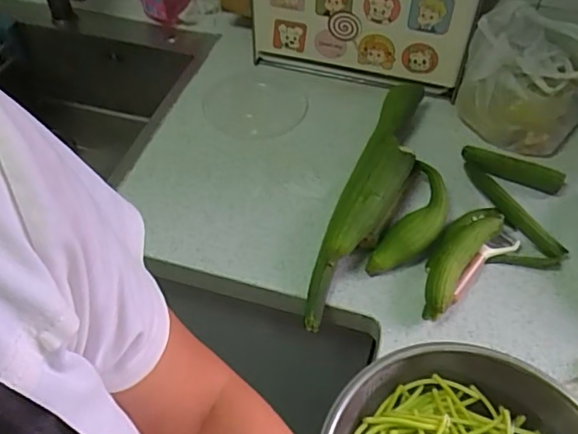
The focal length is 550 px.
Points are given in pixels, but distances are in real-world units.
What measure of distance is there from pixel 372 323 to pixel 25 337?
52.3cm

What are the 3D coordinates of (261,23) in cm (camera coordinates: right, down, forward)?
(-4.7, -32.8, 91.5)

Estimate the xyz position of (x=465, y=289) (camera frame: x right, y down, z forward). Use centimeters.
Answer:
(22.3, 9.1, 69.6)

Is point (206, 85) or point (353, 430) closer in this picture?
point (353, 430)

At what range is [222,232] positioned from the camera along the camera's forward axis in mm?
759

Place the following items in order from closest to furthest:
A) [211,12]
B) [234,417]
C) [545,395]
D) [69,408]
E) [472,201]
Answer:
[69,408], [234,417], [545,395], [472,201], [211,12]

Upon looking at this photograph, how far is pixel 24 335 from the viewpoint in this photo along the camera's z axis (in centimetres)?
20.7

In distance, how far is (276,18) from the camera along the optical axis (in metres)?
0.895

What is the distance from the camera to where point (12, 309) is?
0.663 ft

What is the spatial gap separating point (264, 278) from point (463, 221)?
276 mm

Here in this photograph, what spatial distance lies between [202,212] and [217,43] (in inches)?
17.35

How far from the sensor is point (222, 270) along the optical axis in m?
0.711

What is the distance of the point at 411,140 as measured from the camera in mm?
870

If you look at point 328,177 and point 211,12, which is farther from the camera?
point 211,12

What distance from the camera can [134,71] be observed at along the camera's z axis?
3.514 feet

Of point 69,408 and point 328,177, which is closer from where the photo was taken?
point 69,408

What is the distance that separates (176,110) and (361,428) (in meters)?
0.603

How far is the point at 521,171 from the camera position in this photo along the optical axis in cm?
81.7

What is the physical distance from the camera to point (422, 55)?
869 millimetres

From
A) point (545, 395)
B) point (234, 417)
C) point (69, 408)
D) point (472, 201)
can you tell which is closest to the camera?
point (69, 408)

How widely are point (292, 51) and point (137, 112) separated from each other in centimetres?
40.8

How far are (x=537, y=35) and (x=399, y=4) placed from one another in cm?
22.1

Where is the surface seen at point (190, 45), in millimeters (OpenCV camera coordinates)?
(-193, -335, 1059)
